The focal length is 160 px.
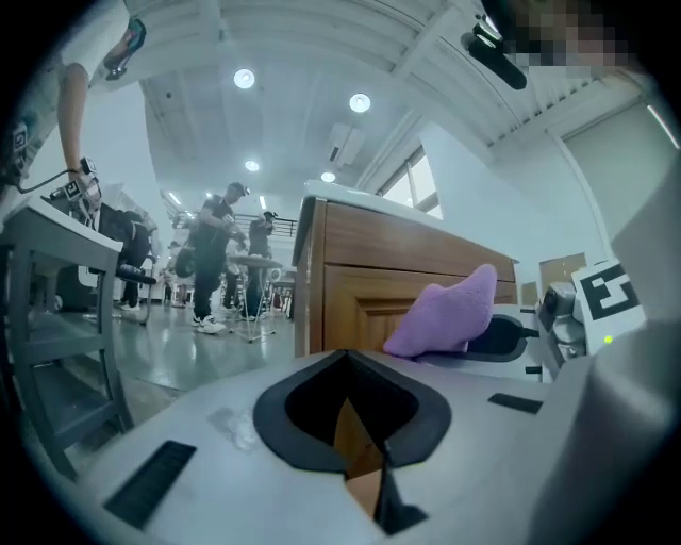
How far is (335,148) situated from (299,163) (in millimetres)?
1262

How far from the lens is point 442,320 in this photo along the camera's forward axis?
3.98 inches

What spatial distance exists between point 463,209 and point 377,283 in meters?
3.051

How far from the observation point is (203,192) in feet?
14.249

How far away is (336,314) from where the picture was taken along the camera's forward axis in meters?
0.156

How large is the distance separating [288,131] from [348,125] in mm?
1615

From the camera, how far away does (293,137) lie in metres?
3.633

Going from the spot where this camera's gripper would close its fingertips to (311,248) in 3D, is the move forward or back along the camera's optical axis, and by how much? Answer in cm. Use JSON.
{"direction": "forward", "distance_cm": 4.8}

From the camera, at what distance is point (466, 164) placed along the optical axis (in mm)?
2043

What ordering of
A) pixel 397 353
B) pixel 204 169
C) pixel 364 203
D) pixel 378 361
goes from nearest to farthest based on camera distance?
pixel 378 361
pixel 397 353
pixel 364 203
pixel 204 169

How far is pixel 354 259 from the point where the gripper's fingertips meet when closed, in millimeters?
90

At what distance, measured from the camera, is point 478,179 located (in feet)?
6.206

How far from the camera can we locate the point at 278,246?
18.473 ft

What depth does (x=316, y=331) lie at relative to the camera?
145mm

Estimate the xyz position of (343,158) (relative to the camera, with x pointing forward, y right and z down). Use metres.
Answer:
(4.438, 0.049, -3.572)

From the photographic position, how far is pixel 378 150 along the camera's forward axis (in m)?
4.098

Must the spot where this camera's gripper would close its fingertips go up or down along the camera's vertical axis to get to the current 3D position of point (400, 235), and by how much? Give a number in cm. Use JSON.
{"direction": "up", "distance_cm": 9.9}

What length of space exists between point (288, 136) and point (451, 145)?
4.049 m

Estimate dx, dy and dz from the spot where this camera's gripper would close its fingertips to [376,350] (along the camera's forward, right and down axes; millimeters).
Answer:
(59, 31, 37)

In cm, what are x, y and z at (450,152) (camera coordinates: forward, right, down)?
(229.7, 208.3, -227.3)

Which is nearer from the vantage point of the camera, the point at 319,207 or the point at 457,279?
the point at 319,207

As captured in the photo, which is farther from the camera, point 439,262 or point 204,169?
point 204,169

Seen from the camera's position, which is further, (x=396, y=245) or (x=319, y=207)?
(x=396, y=245)

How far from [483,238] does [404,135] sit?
3462 mm

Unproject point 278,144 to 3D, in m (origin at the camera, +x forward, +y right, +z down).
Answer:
(3.733, -1.823, -3.671)

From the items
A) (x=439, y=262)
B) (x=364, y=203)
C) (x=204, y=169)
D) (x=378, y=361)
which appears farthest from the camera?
(x=204, y=169)

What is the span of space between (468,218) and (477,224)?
0.185 meters
